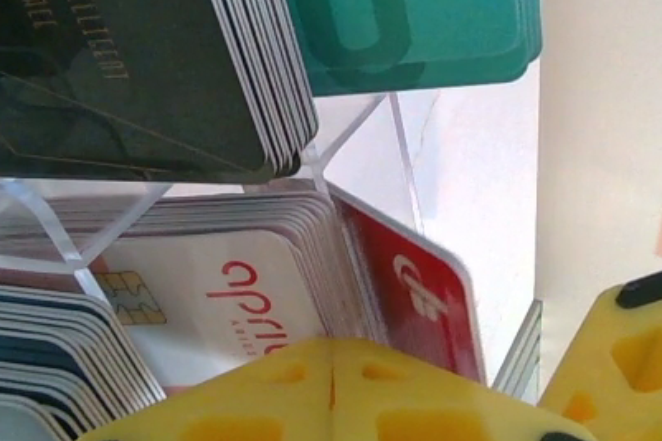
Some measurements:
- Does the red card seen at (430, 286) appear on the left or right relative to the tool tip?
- Going by the photo, right.
